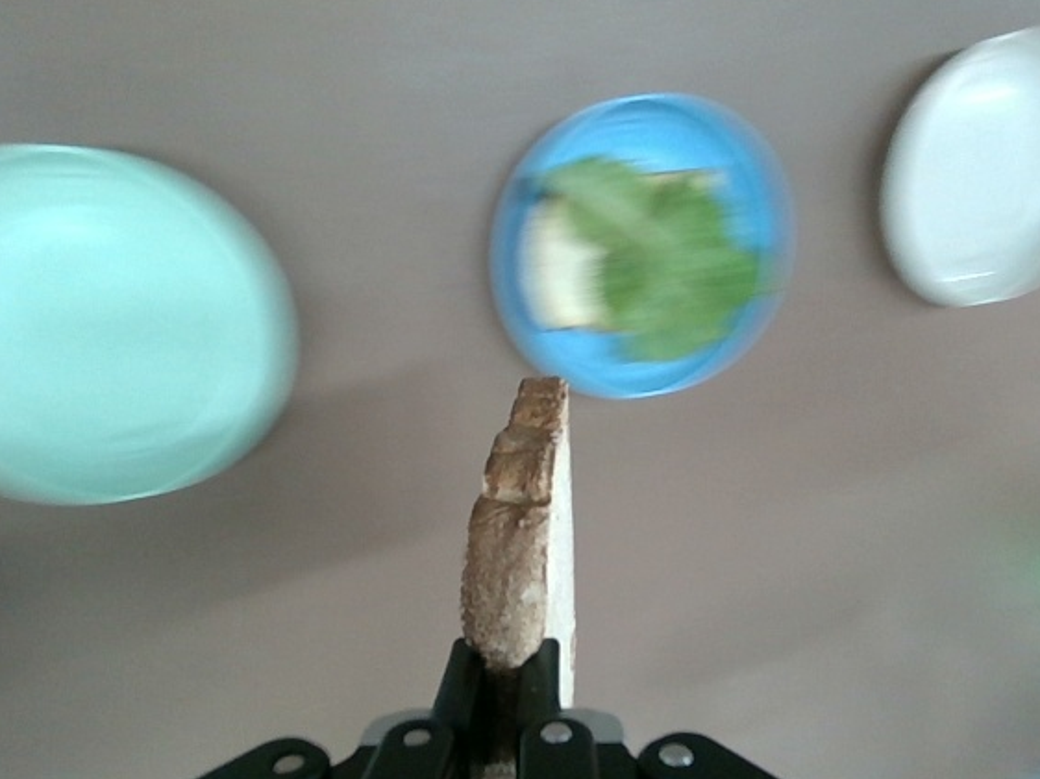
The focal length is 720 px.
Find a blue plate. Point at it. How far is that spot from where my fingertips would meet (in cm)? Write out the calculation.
Where the fingertips would meet: pixel (507, 680), depth ~ 16.4 cm
Blue plate: pixel (659, 132), depth ~ 46.8 cm
Forward = object depth - fingertip depth = 46.8 - 16.4 = 30.4 cm
Right of the fingertips ~ 8.1 cm
Down from the fingertips ~ -24.4 cm
Distance = sqrt(forward**2 + right**2 + down**2) = sqrt(30.4**2 + 8.1**2 + (-24.4)**2) = 39.8 cm
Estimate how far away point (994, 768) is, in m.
0.832
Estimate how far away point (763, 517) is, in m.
0.610
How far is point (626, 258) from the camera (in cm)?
47.1
